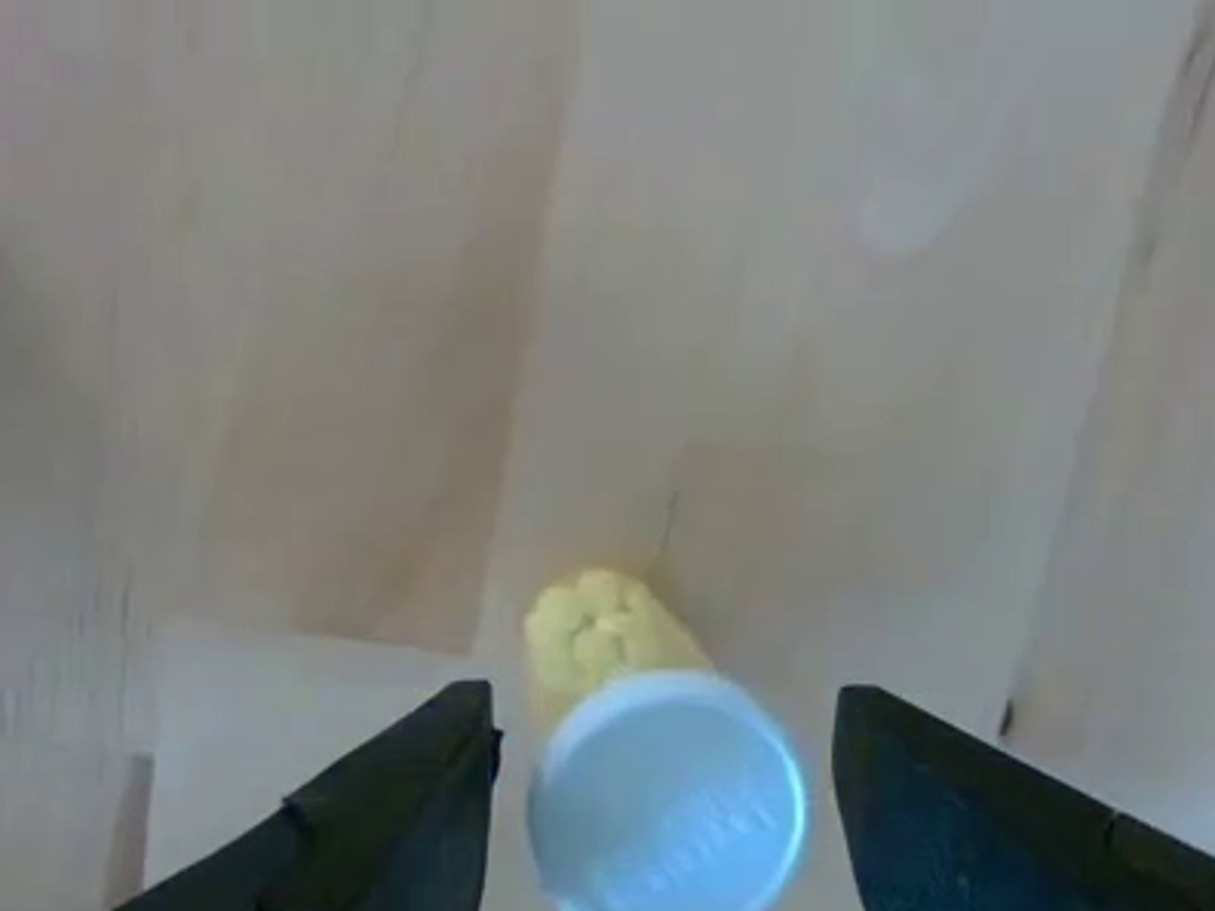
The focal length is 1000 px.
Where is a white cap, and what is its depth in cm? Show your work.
Position in the image: (664, 814)
Edge pixels: (529, 811), (805, 811)
Size in pixels = 805 - 529 = 276 px
Physical size ≈ 2.7 cm
Distance = focal length × physical size / size in pixels = 1000 × 2.7 / 276 = 9.8 cm
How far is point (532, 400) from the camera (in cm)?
14.9
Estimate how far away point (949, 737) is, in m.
0.09
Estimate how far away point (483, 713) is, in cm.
9.6
